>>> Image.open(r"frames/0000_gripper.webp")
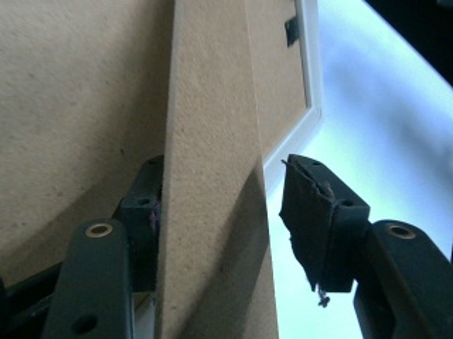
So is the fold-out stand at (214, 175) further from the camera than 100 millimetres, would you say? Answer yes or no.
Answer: No
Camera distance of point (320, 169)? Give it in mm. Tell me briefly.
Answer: In camera coordinates, point (320, 169) has a depth of 94 millimetres.
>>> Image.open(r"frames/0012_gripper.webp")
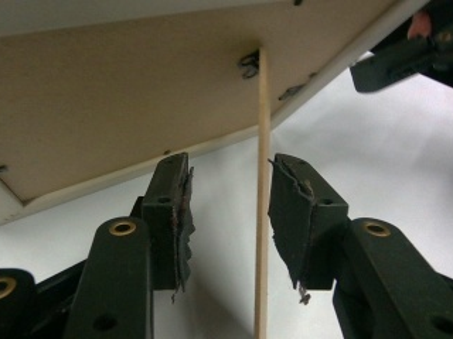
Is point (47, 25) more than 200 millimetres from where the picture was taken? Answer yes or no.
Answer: No
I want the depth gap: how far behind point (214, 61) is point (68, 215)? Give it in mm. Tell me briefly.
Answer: Depth-wise, point (68, 215) exceeds point (214, 61) by 74 millimetres.
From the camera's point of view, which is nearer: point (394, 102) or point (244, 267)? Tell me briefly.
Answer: Of point (394, 102) and point (244, 267), the lower depth value goes to point (244, 267).
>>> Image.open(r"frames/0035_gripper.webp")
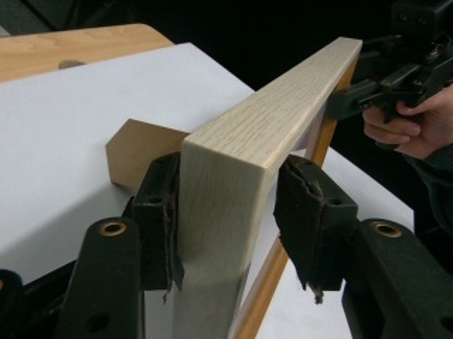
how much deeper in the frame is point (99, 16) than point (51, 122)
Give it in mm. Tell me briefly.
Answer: From the camera, point (99, 16) is more distant than point (51, 122) by 1052 millimetres.
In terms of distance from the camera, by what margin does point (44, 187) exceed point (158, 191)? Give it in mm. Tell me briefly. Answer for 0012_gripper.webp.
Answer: Behind point (158, 191), at a greater camera distance, sits point (44, 187), by 104 millimetres.
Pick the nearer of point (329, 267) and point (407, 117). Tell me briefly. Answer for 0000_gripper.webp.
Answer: Comparing point (329, 267) with point (407, 117), the nearer to the camera is point (329, 267).
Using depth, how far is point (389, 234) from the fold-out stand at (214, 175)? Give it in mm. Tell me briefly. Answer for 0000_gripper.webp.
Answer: The estimated distance from the fold-out stand at (214, 175) to point (389, 234) is 43 millimetres.
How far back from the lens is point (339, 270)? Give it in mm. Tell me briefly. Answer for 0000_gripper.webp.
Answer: From the lens, point (339, 270) is about 77 millimetres away.
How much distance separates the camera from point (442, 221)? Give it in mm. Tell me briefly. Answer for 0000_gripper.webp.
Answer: Point (442, 221) is at a depth of 299 millimetres.
